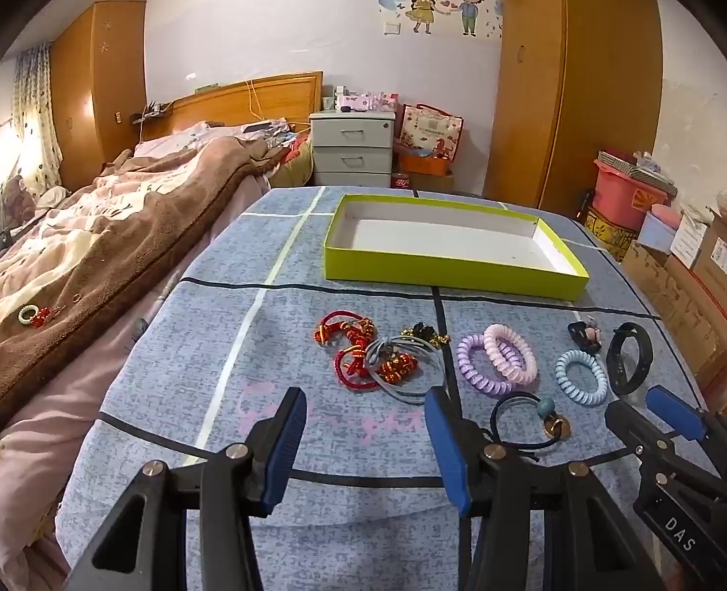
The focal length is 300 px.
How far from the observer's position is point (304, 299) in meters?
0.251

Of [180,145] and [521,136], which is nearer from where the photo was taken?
[521,136]

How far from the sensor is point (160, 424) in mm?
149

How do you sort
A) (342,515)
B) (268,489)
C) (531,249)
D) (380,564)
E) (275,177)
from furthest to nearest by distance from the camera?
(275,177), (531,249), (342,515), (380,564), (268,489)

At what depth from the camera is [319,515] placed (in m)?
0.118

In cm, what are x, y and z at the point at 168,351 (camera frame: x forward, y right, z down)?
(20.0, -15.9, 4.2)

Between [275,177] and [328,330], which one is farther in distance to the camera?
[275,177]

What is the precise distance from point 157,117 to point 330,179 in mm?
1549

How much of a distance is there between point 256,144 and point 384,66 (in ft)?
3.019

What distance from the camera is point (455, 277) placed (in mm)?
264

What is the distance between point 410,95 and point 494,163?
648mm

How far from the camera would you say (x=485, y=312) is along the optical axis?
24.5 cm

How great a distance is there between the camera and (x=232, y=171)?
0.729 meters

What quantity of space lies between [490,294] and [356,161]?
126.8 centimetres

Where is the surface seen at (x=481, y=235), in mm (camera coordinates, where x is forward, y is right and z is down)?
(365, 155, -81)

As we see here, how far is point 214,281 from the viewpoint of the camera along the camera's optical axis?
0.272 m

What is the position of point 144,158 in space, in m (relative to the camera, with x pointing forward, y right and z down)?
(1.277, -1.294, -0.846)

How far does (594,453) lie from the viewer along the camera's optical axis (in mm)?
136

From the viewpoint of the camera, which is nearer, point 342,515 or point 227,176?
point 342,515

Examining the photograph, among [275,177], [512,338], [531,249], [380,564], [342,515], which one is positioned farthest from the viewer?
[275,177]

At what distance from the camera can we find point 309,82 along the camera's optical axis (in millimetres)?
1396

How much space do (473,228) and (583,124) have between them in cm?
97.7

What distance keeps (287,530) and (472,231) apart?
14.95 inches
